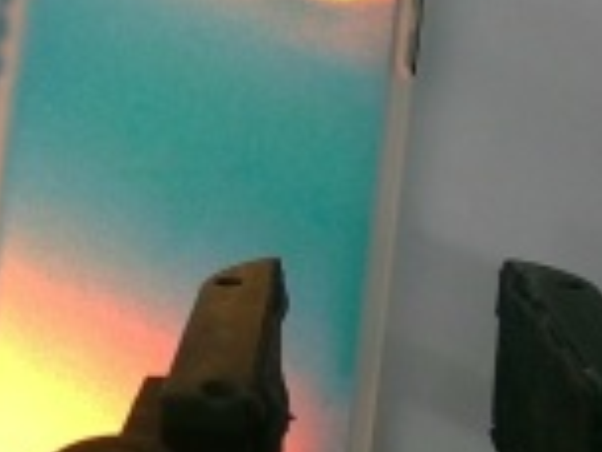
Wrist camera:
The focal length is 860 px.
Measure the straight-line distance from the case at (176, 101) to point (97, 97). Roughly 14 mm
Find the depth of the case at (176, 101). Roughly 144 mm
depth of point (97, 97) Roughly 146 mm
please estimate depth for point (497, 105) Roughly 136 mm
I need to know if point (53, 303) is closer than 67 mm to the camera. No
